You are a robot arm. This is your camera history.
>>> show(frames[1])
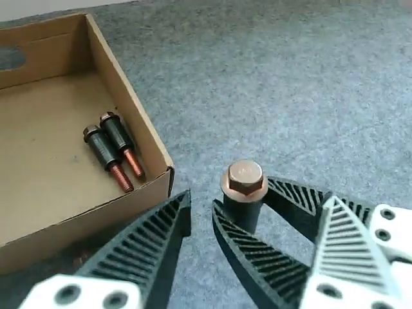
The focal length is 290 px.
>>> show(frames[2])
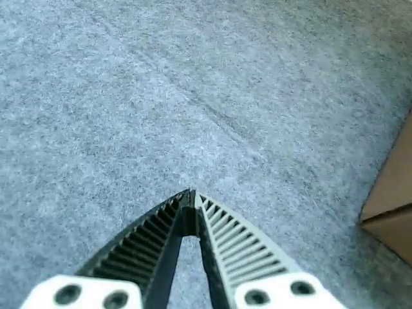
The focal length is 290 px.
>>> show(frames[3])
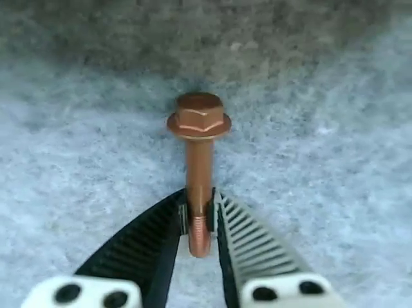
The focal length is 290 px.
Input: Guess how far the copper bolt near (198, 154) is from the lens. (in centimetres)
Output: 10.0
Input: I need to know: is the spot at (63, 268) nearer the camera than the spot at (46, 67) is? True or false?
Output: False.
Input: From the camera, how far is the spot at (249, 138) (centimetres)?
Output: 10.7
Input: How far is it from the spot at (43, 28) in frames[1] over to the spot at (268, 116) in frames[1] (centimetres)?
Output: 23.0
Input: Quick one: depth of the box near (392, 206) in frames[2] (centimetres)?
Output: 15.3
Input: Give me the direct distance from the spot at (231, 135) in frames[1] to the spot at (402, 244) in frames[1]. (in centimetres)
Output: 21.5
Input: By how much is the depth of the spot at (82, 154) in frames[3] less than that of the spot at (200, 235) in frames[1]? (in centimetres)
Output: 13.4
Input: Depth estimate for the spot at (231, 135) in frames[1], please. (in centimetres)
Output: 29.7
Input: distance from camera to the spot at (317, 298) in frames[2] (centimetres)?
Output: 7.0
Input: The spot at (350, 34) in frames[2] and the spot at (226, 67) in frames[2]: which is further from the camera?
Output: spot at (350, 34) in frames[2]
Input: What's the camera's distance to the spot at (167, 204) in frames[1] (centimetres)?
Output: 11.3
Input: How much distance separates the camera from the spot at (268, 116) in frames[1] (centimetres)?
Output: 31.8
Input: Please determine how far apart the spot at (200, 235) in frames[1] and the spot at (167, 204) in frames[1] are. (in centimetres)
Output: 14.2
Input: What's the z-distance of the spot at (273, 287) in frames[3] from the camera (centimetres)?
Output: 7.4
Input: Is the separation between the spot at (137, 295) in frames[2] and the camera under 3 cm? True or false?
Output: False.
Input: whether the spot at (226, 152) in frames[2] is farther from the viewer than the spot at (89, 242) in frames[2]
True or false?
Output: True.
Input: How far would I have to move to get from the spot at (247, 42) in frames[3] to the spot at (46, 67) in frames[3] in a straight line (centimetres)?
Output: 6.3
